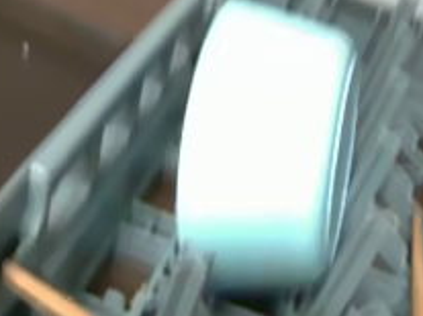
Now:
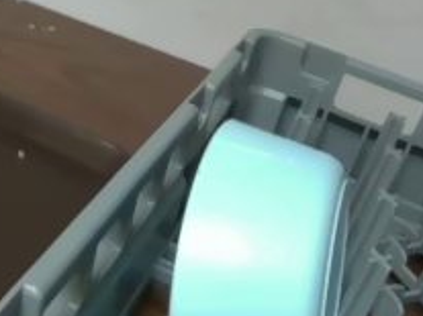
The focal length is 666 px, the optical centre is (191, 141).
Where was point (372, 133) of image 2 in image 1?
[385, 15]
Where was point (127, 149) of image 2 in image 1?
[131, 35]
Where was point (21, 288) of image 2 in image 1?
[27, 171]
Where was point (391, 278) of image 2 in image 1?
[402, 157]
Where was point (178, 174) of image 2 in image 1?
[185, 58]
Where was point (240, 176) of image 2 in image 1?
[248, 54]
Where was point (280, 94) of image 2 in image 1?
out of view
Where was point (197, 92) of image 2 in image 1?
out of view
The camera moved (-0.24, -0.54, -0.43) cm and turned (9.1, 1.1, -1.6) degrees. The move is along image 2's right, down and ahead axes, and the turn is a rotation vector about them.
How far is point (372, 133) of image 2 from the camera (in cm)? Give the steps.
In image 1: (385, 15)
Lens distortion: small
Corrected for the turn = (385, 15) rotated by (-9.1, -1.1, 1.6) degrees = (370, 128)
Shift in y = 128 - 133 = -5 px, too small to triangulate
Estimated depth: about 47.7 cm
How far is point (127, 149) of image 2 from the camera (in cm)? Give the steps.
In image 1: (131, 35)
Lens distortion: small
Corrected for the turn = (131, 35) rotated by (-9.1, -1.1, 1.6) degrees = (120, 140)
Shift in y = 140 - 149 = -9 px, too small to triangulate
Estimated depth: about 47.7 cm
